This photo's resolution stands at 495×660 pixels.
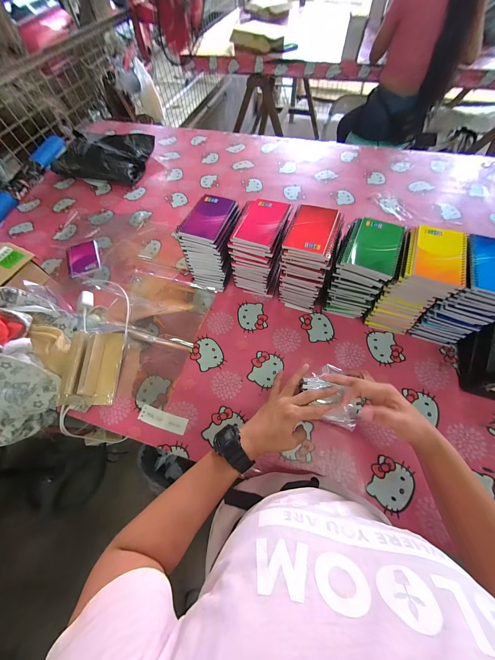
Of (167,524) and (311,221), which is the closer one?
(167,524)

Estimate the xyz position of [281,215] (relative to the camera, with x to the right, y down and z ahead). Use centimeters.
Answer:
(7.1, -24.3, 48.6)

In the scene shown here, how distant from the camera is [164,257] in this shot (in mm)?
694

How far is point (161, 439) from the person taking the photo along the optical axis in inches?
18.58

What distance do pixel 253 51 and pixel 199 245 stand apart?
1824 mm

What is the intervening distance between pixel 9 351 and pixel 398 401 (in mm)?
707

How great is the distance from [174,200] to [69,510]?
159.5cm

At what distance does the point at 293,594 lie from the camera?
16.7cm

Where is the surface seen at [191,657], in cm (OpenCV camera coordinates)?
(-3.5, 20.3, 14.2)

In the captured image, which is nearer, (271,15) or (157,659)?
(157,659)

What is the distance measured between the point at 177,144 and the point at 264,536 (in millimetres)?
1296

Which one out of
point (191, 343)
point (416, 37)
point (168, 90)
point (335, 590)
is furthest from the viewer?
point (168, 90)

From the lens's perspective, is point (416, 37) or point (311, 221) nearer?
point (311, 221)

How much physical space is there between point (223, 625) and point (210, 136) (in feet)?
4.462

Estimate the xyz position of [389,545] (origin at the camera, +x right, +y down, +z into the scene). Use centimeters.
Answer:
(12.7, 19.2, 20.5)

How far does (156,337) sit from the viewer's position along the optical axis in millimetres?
569

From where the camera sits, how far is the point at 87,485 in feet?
3.953

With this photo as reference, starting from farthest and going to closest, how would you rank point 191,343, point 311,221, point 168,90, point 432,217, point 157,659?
point 168,90 > point 432,217 > point 191,343 > point 311,221 > point 157,659

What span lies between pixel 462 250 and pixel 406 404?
31.6cm

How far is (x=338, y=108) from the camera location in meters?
1.713

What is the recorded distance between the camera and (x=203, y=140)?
0.989 metres

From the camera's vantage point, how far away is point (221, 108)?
2089 millimetres

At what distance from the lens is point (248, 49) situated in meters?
1.443
